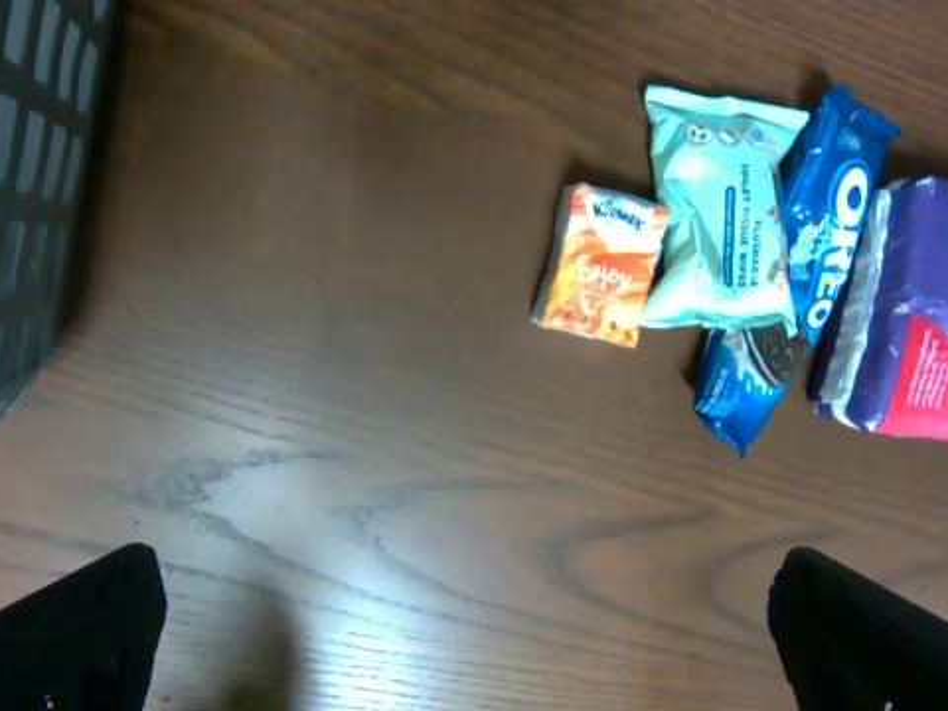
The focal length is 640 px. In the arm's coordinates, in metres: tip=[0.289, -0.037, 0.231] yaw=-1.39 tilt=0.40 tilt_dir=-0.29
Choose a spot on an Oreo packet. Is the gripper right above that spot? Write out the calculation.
Oreo packet: at (755, 356)
Spot straight below the gripper: (372, 374)
Error right in the picture ≈ 0.196 m
Error up in the picture ≈ 0.011 m
Picture right, in the arm's axes = (cos(yaw), sin(yaw)) = (cos(-1.39), sin(-1.39)) = (0.180, -0.984)
Picture up, in the arm's axes = (-sin(yaw), cos(yaw)) = (0.984, 0.180)
Move = error right × picture right + error up × picture up = 0.196 × (0.180, -0.984) + 0.011 × (0.984, 0.180) = (0.046, -0.191) m
Target = tip + move = (0.289, -0.037) + (0.046, -0.191) = (0.335, -0.228) m
Length of the move = √(0.046² + (-0.191)²) = 0.196 m
Lined up (within 0.02 m)? 0.196 ≥ 0.02, so no
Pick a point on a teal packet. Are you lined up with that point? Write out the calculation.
Teal packet: at (723, 137)
Spot straight below the gripper: (372, 374)
Error right in the picture ≈ 0.167 m
Error up in the picture ≈ 0.119 m
Picture right, in the arm's axes = (cos(yaw), sin(yaw)) = (cos(-1.39), sin(-1.39)) = (0.180, -0.984)
Picture up, in the arm's axes = (-sin(yaw), cos(yaw)) = (0.984, 0.180)
Move = error right × picture right + error up × picture up = 0.167 × (0.180, -0.984) + 0.119 × (0.984, 0.180) = (0.147, -0.143) m
Target = tip + move = (0.289, -0.037) + (0.147, -0.143) = (0.436, -0.180) m
Length of the move = √(0.147² + (-0.143)²) = 0.205 m
Lined up (within 0.02 m)? 0.205 ≥ 0.02, so no
